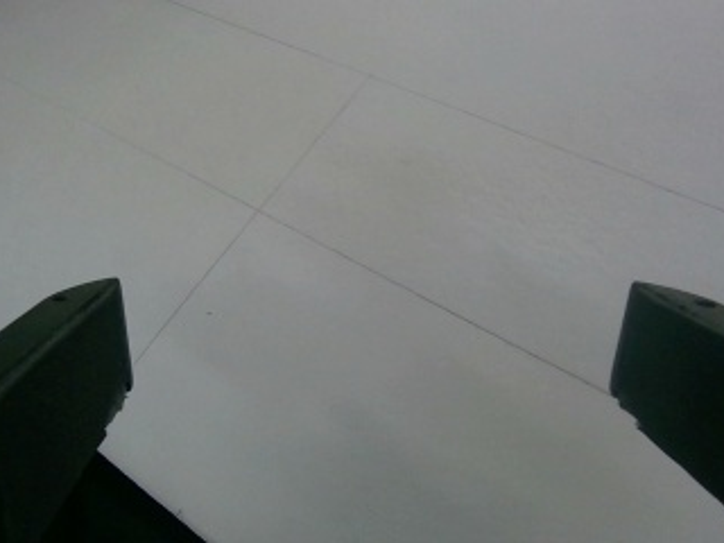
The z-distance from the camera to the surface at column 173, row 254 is 7.9 inches.
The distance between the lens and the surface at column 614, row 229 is 8.0 inches.
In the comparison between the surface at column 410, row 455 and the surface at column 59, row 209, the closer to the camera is the surface at column 410, row 455.
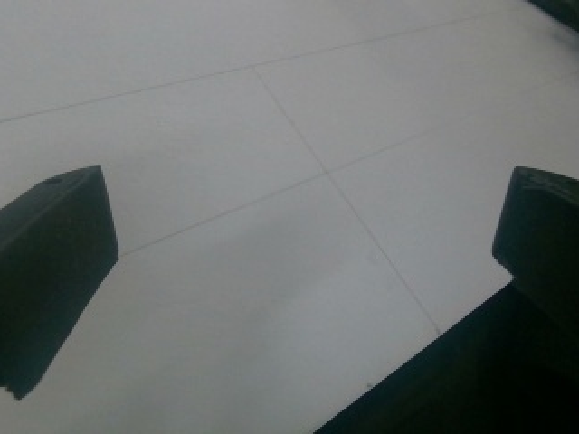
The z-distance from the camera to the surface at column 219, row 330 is 6.9 inches.
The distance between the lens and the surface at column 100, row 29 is 9.5 inches.
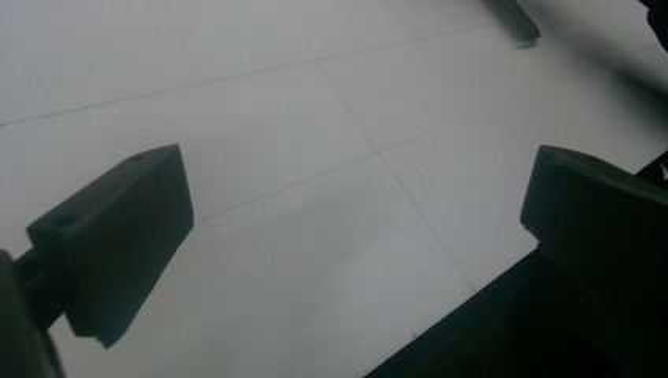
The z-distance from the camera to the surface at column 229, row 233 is 7.2 inches.
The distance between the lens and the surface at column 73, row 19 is 8.8 inches.
